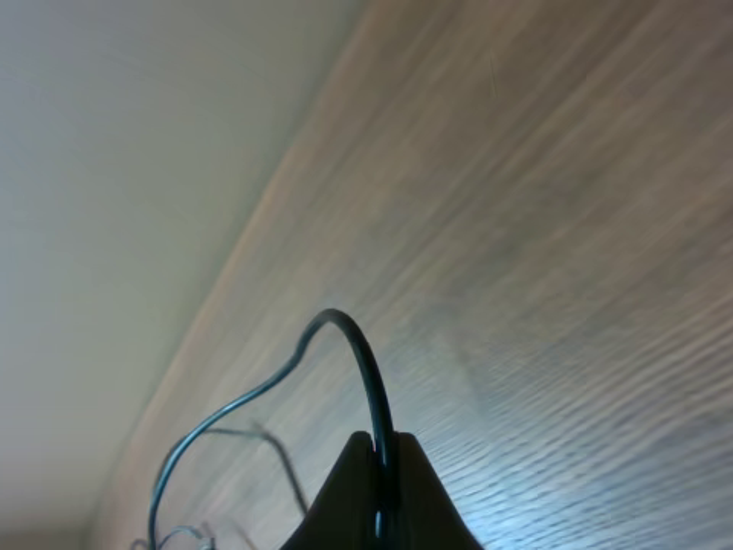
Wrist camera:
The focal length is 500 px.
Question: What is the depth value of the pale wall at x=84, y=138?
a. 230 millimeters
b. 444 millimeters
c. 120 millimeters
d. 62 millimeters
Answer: b

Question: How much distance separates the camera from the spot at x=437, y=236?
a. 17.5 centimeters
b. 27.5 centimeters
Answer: b

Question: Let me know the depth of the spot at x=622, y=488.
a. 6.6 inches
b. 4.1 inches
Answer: a

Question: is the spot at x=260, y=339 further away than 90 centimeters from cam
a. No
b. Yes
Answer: a

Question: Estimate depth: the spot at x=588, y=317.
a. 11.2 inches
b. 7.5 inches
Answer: b

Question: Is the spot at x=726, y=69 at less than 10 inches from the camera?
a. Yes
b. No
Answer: a

